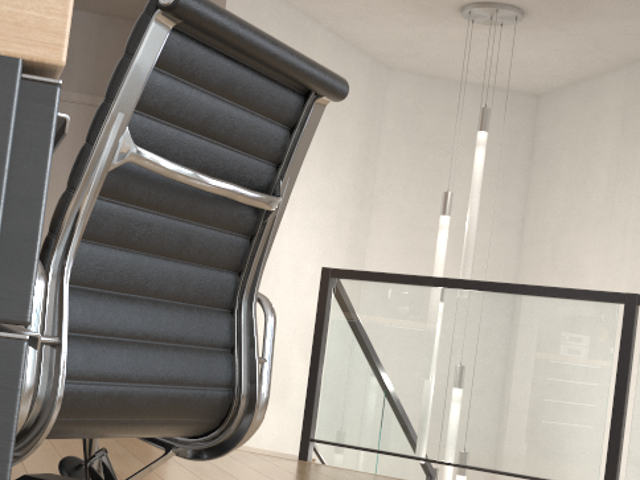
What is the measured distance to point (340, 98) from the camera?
1758 millimetres

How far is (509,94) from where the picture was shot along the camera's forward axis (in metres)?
9.11

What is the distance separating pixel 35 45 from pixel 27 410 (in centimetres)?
84

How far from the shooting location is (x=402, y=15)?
7436 mm

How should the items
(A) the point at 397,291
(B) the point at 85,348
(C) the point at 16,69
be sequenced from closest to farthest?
(C) the point at 16,69
(B) the point at 85,348
(A) the point at 397,291

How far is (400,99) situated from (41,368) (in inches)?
300

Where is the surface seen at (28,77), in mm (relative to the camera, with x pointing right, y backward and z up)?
(-143, -570, 80)

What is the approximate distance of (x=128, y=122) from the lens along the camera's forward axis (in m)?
1.42

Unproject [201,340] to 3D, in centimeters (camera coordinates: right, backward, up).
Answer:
(-17, -170, -15)

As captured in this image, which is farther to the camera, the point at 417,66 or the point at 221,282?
the point at 417,66

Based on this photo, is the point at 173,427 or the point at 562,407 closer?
the point at 173,427

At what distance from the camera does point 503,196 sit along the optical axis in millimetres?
9054

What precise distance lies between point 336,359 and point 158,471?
1.50 metres

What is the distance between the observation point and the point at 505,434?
5542 millimetres

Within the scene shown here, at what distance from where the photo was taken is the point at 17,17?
1.84 ft

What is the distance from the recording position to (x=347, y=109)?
8.26 m

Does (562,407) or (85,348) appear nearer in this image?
(85,348)

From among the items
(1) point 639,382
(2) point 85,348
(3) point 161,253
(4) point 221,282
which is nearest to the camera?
(2) point 85,348

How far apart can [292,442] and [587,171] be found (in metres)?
2.76

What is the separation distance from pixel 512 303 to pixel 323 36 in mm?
2934

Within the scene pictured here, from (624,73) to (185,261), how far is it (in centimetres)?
686

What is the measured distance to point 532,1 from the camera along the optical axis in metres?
6.91

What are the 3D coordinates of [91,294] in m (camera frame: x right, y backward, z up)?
(-0.29, -1.48, -0.07)
